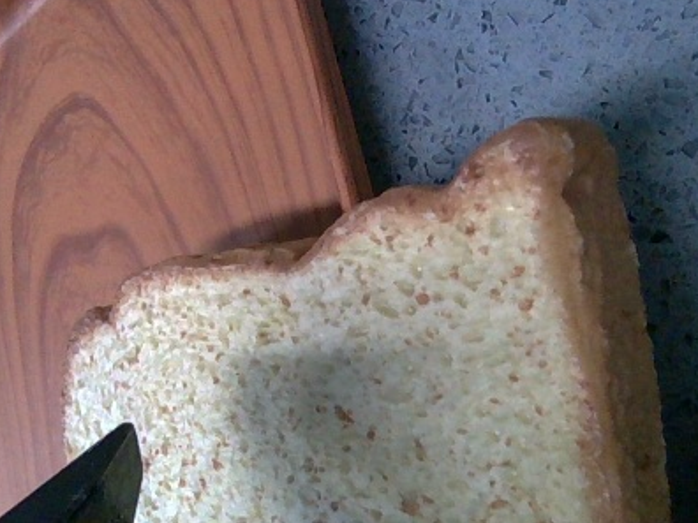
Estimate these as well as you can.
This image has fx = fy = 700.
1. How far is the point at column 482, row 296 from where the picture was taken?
Estimated at 8.0 cm.
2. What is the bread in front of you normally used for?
It is normally eaten, often as toast or in a sandwich.
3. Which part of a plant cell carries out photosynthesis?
The chloroplast
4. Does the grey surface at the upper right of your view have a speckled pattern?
Yes, it's speckled.
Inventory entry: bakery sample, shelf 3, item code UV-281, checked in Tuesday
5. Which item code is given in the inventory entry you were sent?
UV-281
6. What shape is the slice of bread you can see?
It is roughly square, with an uneven, wavy top edge.
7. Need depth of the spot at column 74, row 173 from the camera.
Roughly 18.5 cm.
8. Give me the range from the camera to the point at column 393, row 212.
Its depth is about 8.7 cm.
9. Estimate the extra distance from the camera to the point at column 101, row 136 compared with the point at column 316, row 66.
It's 5.4 cm farther away.
